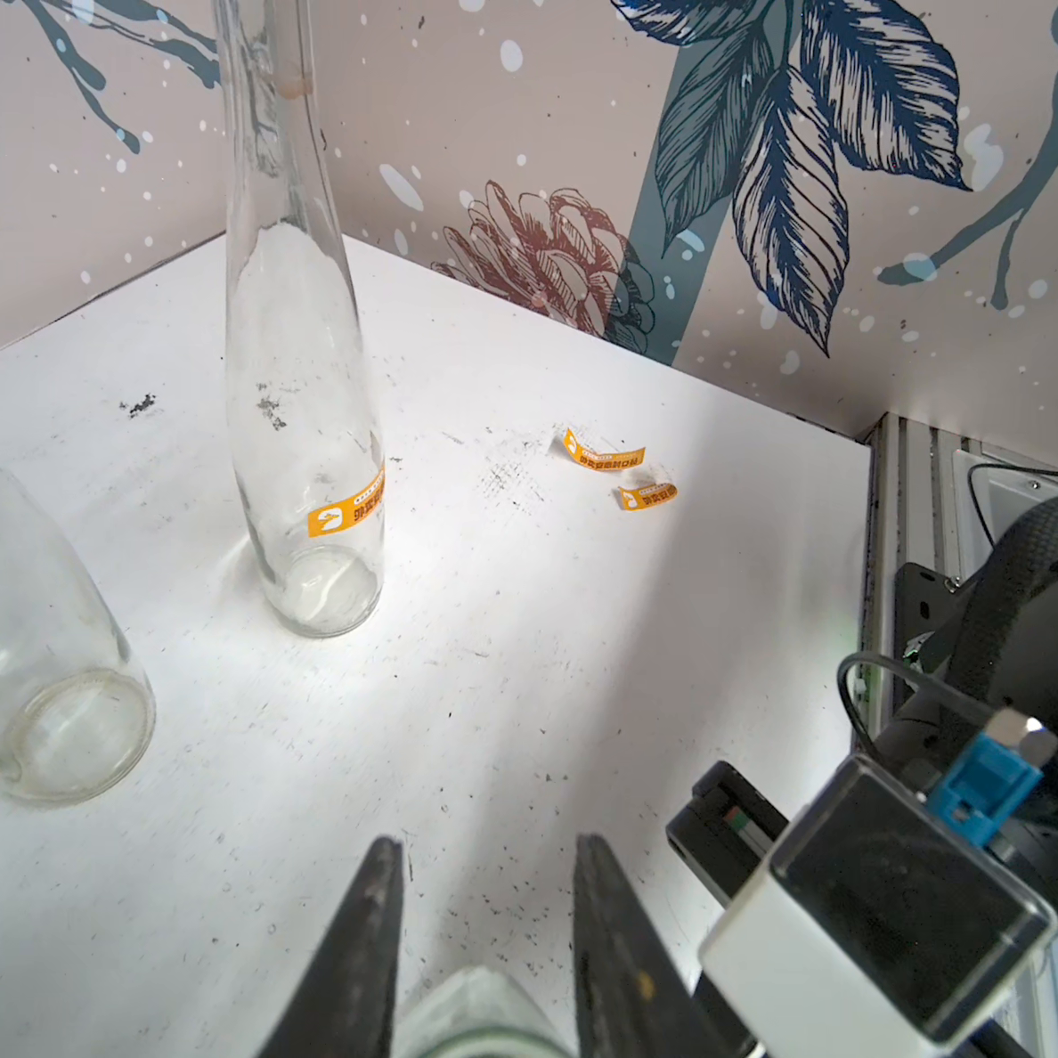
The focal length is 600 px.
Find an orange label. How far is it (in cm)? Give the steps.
Position in the image: (344, 514)
Edges: (309, 534), (384, 487)
Apparent span = sqrt((384 - 309)**2 + (534 - 487)**2) = 89 px
Physical span ~ 4.3 cm
Depth = focal length * physical span / apparent span = 600 * 4.3 / 89 = 29.0 cm
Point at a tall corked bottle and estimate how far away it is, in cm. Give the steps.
Position in the image: (303, 417)
Edges: (227, 325), (355, 304)
Apparent span = sqrt((355 - 227)**2 + (325 - 304)**2) = 130 px
Physical span ~ 5.2 cm
Depth = focal length * physical span / apparent span = 600 * 5.2 / 130 = 24.0 cm
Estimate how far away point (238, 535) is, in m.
0.42
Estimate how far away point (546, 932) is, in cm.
29.3
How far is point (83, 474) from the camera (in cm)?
43.6
